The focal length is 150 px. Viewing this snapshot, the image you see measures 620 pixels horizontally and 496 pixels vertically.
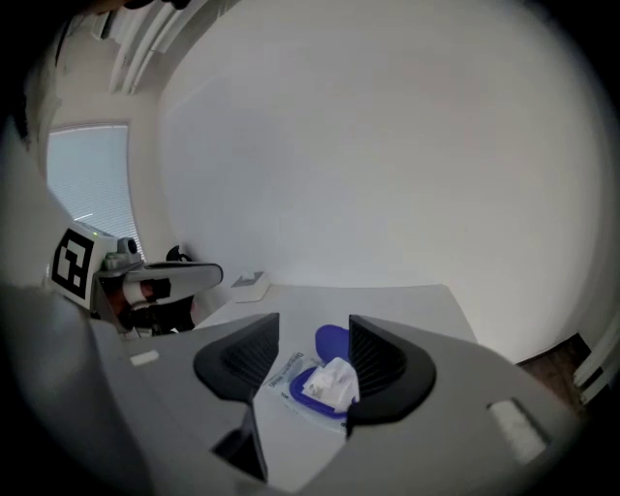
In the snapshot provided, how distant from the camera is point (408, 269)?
380 mm

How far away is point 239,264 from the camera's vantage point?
0.675m

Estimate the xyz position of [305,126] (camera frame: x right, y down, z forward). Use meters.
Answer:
(-0.020, -0.343, 0.359)

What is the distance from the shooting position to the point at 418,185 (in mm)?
304

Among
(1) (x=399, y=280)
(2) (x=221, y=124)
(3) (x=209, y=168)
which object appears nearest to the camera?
(1) (x=399, y=280)

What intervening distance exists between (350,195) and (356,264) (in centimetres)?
20.9

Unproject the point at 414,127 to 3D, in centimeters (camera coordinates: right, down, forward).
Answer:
(25.0, -28.8, 25.9)

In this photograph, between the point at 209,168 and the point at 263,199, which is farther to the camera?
the point at 209,168

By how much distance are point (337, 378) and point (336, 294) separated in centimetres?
29.7

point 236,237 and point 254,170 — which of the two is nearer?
point 254,170

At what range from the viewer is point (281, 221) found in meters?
0.496

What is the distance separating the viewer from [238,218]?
1.889ft

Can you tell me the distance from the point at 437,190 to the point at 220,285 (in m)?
1.133

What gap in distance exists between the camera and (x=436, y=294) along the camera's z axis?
323mm

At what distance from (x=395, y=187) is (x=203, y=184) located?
827 millimetres

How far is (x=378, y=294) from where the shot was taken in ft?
1.340

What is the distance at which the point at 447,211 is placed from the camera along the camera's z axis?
29.3cm

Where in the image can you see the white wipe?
(331, 384)
